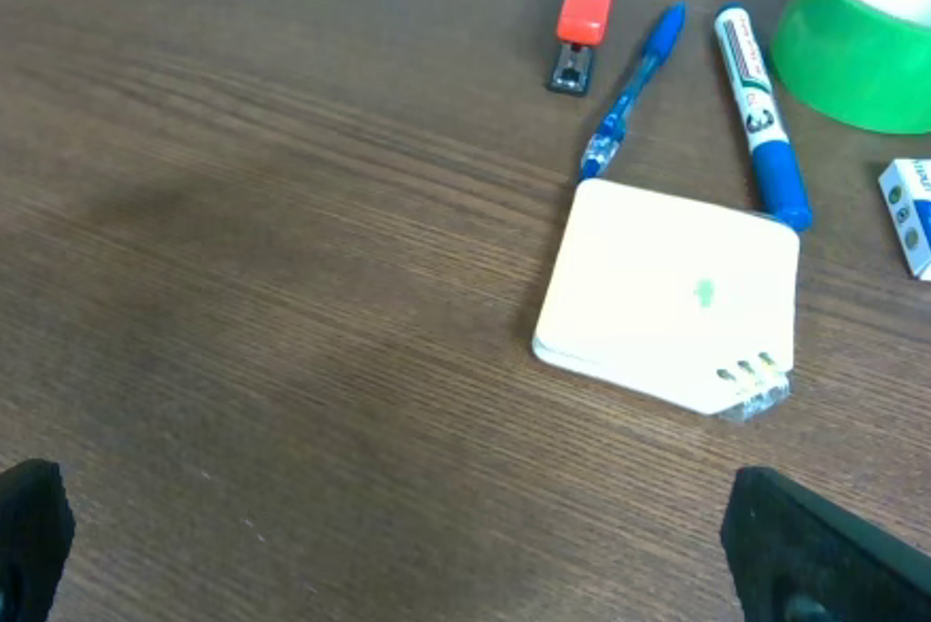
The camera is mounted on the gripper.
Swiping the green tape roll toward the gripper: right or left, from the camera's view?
left
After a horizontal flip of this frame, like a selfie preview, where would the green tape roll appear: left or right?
left
